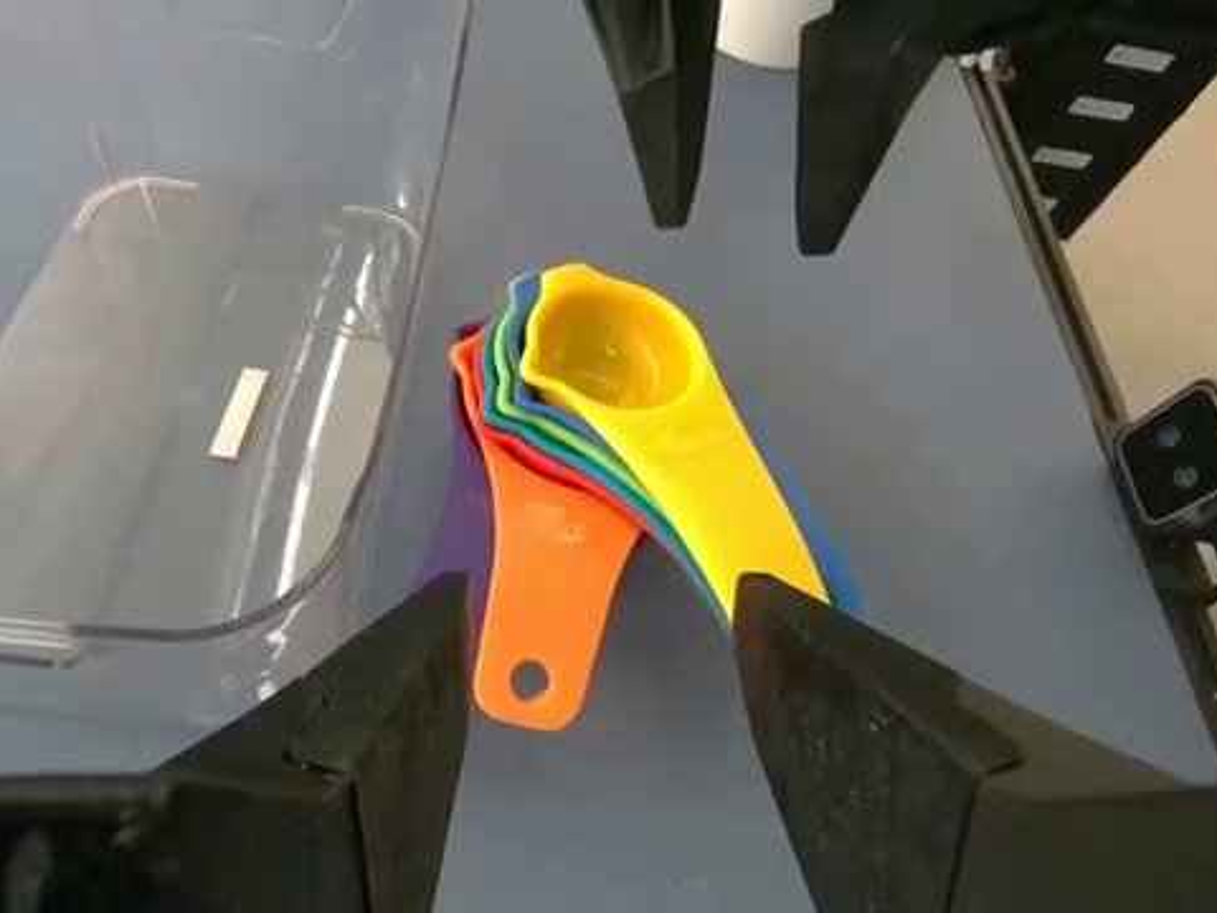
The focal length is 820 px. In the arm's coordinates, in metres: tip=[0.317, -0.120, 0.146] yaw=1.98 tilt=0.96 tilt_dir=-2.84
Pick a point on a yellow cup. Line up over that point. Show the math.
Yellow cup: at (617, 358)
Where the gripper would land: (477, 845)
Offset right in the picture ~ 0.028 m
Offset up in the picture ~ 0.120 m
Picture right, in the arm's axes = (cos(yaw), sin(yaw)) = (cos(1.98), sin(1.98)) = (-0.398, 0.917)
Picture up, in the arm's axes = (-sin(yaw), cos(yaw)) = (-0.917, -0.398)
Move = offset right * picture right + offset up * picture up = 0.028 * (-0.398, 0.917) + 0.120 * (-0.917, -0.398) = (-0.121, -0.022) m
Goal = tip + move = (0.317, -0.120) + (-0.121, -0.022) = (0.196, -0.142) m
Length of the move = sqrt((-0.121)**2 + (-0.022)**2) = 0.123 m
Lined up before the move (within 0.02 m)? 0.123 >= 0.02, so no
